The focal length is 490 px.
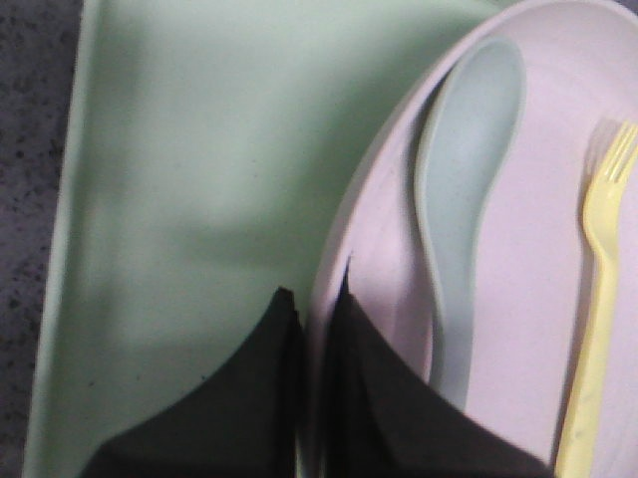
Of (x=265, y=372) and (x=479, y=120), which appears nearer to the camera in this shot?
(x=265, y=372)

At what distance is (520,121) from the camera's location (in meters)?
0.18

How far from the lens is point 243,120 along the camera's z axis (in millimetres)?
149

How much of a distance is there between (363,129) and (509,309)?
8.9 centimetres

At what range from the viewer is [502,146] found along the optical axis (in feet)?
0.56

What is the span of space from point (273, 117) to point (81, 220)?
0.07 m

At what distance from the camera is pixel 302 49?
161 mm

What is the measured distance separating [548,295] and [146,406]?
155mm

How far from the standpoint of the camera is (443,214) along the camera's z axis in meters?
0.16

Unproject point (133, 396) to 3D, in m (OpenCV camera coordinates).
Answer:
(-0.049, 0.047, 0.129)

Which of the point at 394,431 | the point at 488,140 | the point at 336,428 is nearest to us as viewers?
the point at 394,431

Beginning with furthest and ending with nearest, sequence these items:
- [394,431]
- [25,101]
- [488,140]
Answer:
[488,140]
[25,101]
[394,431]

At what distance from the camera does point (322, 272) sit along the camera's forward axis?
11.5 centimetres

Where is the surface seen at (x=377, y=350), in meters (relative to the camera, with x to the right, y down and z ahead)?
(0.011, 0.025, 0.093)

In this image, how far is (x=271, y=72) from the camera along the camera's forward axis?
155 mm

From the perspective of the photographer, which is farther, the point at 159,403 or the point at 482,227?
the point at 482,227

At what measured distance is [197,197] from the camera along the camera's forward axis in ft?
0.46

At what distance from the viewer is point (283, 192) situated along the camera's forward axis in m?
0.15

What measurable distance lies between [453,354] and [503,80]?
0.09 m

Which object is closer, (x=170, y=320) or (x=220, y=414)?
(x=220, y=414)

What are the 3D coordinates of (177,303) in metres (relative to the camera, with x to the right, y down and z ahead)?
(-0.039, 0.024, 0.136)

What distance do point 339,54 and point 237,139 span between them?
50 mm

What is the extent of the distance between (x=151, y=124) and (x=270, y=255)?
0.05 meters
